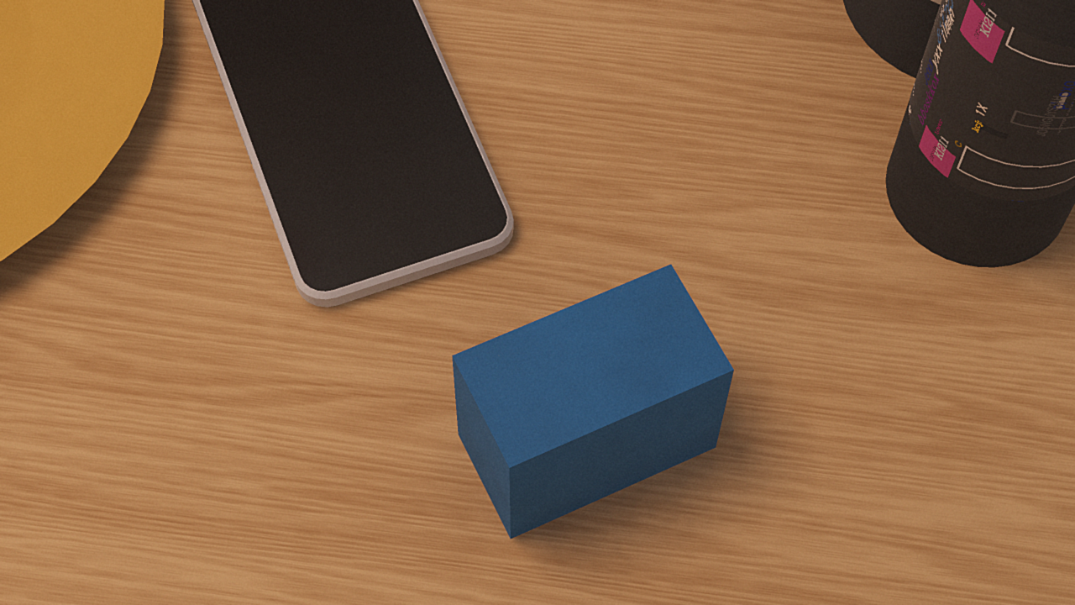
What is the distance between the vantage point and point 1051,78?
474 mm

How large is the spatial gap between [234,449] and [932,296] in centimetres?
22.4

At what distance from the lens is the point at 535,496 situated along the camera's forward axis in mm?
496

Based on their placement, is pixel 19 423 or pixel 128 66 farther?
pixel 128 66

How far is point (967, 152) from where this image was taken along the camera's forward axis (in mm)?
515

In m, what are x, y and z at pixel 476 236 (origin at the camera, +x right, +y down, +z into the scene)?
(-0.019, -0.021, 0.557)

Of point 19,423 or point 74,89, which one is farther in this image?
point 74,89

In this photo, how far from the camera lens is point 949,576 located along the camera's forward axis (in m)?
0.51

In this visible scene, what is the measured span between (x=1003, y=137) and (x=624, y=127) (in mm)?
135

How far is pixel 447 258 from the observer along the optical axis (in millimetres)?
554

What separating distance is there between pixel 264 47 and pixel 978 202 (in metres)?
0.24

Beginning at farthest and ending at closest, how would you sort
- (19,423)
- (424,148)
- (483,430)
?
1. (424,148)
2. (19,423)
3. (483,430)

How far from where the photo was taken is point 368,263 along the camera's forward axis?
1.810 ft

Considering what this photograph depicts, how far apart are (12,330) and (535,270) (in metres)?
0.17

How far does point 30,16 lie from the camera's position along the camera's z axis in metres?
0.60

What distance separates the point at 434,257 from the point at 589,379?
0.299 feet

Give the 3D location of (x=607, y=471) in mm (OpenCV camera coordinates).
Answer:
(20, 49, 506)

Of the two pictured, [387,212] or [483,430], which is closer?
[483,430]

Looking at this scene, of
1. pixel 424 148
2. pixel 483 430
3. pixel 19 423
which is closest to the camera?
pixel 483 430

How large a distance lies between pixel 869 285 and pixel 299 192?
185 millimetres

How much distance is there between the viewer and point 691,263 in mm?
562

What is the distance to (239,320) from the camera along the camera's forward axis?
55.1 cm

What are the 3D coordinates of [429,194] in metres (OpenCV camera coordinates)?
(-0.035, -0.035, 0.564)
